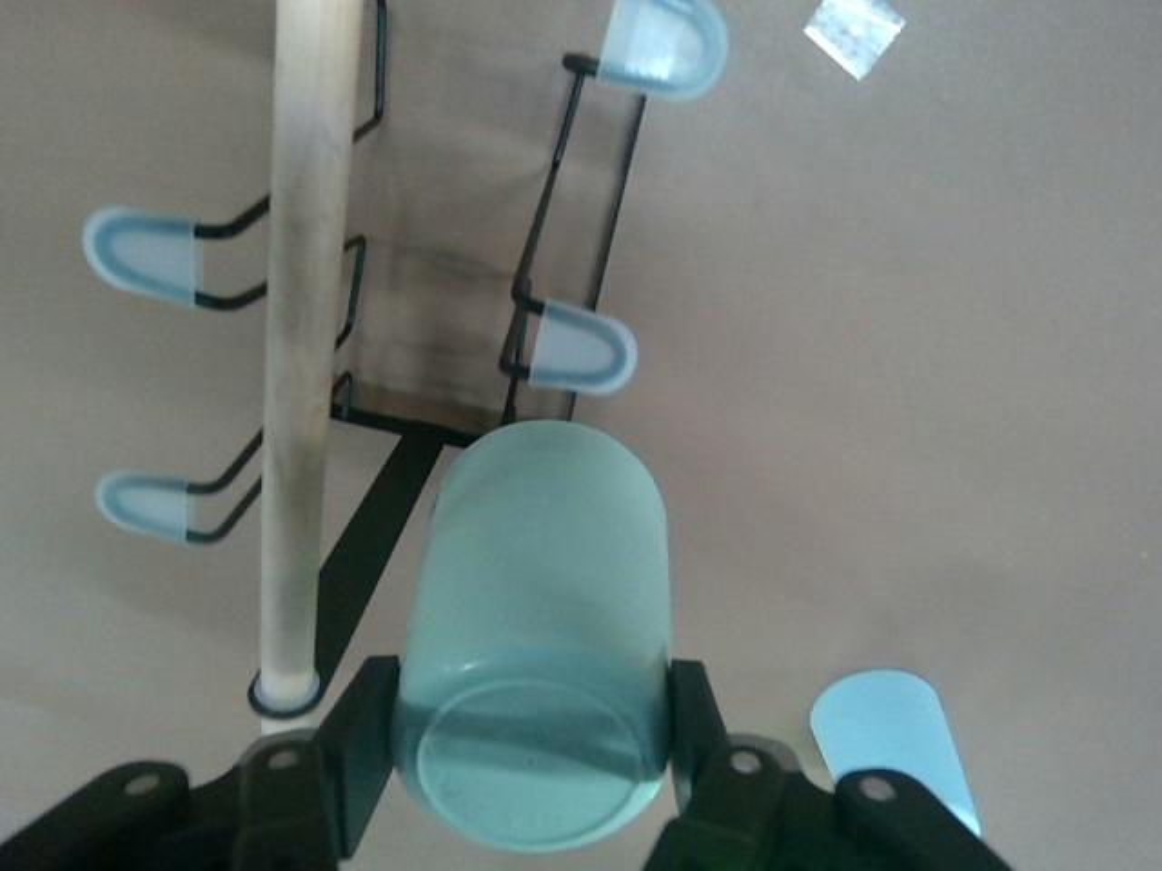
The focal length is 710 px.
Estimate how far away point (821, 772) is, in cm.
44.9
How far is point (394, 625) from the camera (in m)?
0.40
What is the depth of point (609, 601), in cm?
14.4
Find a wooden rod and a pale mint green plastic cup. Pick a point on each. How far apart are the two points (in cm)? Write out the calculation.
Wooden rod: pixel (316, 35), depth ~ 11.2 cm
Pale mint green plastic cup: pixel (531, 726), depth ~ 13.1 cm
Difference in the image plane ~ 12.4 cm
Depth difference = 13.1 - 11.2 = 1.9 cm
Straight-line distance = sqrt(difference in the image plane**2 + depth difference**2) = sqrt(12.4**2 + 1.9**2) = 12.5 cm
